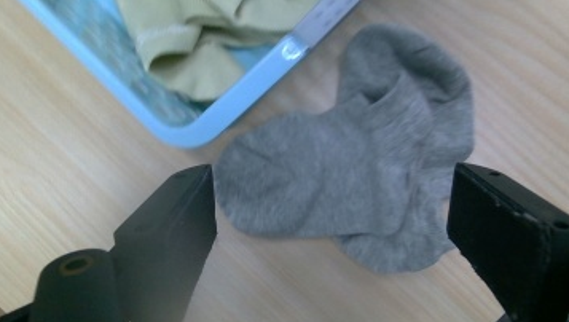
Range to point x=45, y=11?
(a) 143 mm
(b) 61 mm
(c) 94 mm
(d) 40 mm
a

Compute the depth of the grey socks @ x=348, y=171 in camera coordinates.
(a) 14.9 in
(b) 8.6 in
b

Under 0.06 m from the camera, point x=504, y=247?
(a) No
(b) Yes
a

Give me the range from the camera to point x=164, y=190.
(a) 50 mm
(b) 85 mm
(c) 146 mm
b

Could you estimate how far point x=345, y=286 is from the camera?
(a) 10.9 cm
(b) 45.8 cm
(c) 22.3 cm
c

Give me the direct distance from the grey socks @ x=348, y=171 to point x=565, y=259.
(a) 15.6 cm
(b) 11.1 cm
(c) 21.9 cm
a

